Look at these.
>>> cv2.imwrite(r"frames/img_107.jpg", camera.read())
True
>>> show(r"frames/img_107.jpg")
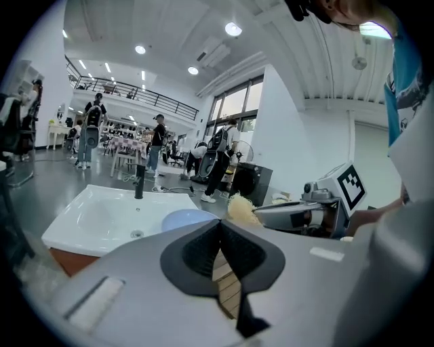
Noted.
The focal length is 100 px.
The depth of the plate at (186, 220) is 0.4 m.
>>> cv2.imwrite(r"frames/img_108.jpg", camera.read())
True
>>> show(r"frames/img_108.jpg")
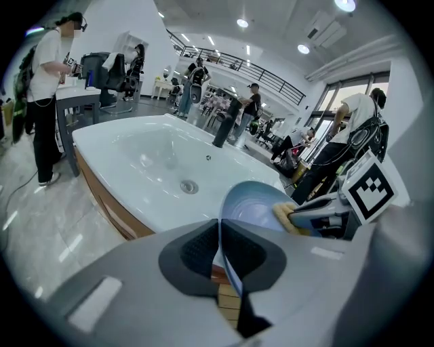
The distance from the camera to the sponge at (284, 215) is 0.2 m.
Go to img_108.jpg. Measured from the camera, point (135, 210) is 0.1 m away.
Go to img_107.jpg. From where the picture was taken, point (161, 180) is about 2.1 m away.
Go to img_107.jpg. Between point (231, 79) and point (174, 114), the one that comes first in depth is point (231, 79).
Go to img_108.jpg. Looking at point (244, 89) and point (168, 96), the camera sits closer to point (168, 96).
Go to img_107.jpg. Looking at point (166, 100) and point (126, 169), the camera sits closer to point (126, 169).
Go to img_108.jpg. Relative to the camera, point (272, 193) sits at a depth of 0.2 m.
